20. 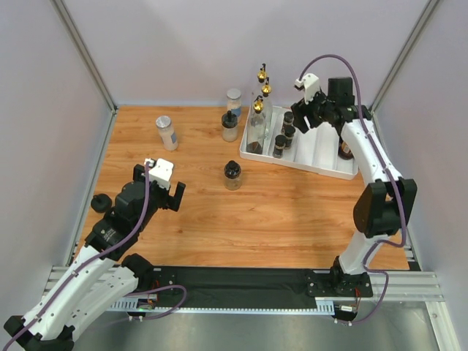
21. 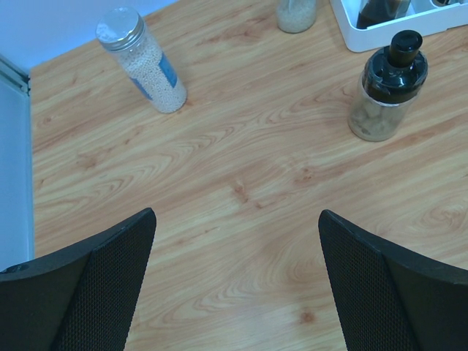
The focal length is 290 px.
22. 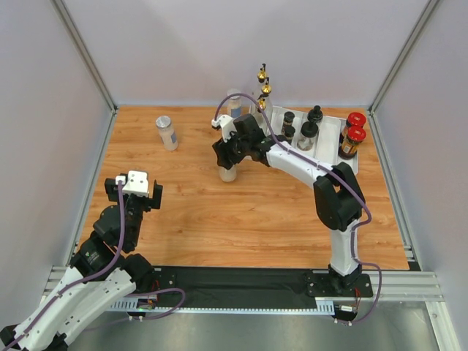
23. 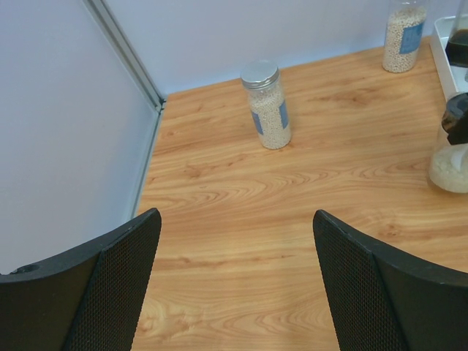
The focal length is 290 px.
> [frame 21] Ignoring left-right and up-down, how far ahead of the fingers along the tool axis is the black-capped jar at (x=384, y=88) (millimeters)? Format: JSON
{"value_mm": 169}
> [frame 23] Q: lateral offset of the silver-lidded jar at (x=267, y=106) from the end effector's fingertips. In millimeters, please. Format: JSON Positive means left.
{"left_mm": -44}
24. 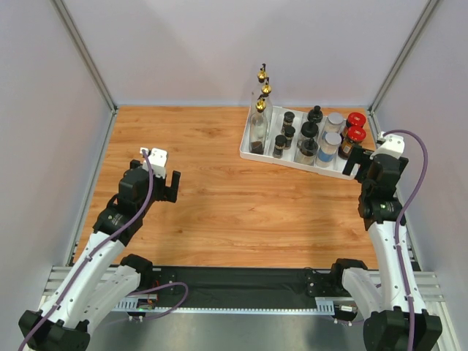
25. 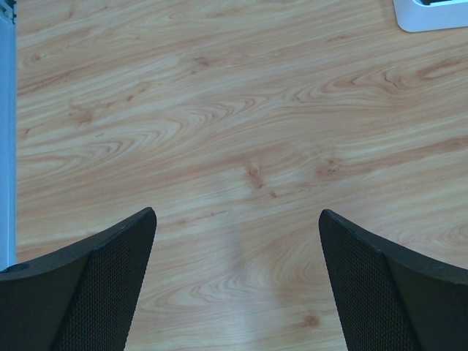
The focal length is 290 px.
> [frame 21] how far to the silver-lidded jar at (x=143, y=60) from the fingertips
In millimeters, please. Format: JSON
{"value_mm": 295}
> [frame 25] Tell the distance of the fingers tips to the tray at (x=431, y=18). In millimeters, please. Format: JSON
{"value_mm": 367}
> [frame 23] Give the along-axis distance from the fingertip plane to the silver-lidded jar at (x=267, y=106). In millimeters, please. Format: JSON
{"value_mm": 294}
